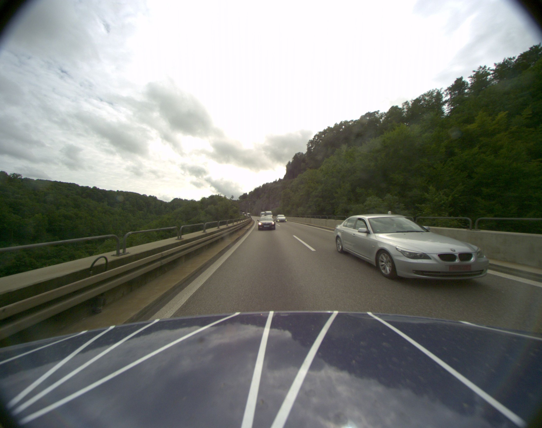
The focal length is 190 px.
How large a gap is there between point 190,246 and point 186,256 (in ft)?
1.96

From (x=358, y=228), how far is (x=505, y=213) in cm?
1913

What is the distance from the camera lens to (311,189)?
4137 cm

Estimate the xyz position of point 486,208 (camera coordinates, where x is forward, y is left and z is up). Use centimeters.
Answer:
(1718, -1936, 67)

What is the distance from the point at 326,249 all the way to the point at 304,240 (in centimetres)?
324

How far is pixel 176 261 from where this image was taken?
5139 mm

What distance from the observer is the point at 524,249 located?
4.61 meters

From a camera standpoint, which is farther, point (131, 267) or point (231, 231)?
point (231, 231)

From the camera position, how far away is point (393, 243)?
17.9 ft

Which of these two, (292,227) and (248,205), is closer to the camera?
(292,227)

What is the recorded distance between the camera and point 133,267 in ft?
12.3

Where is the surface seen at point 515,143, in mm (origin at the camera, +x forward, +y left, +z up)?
(21513, -27535, 8156)

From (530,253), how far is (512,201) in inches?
846

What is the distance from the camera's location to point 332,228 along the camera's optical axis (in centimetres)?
792

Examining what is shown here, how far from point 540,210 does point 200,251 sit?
26.4 metres

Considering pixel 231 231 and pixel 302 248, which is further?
pixel 231 231

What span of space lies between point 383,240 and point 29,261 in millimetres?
6975

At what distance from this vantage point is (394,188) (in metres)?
23.9

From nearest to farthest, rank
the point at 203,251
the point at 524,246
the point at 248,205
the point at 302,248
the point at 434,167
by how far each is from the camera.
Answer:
the point at 524,246, the point at 203,251, the point at 302,248, the point at 434,167, the point at 248,205

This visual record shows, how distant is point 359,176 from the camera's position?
1161 inches

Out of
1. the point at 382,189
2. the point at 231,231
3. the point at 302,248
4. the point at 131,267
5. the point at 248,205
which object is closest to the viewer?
the point at 131,267

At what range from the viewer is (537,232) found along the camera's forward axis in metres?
16.3

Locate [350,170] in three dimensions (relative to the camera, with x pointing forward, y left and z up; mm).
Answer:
(31577, -12993, 7650)
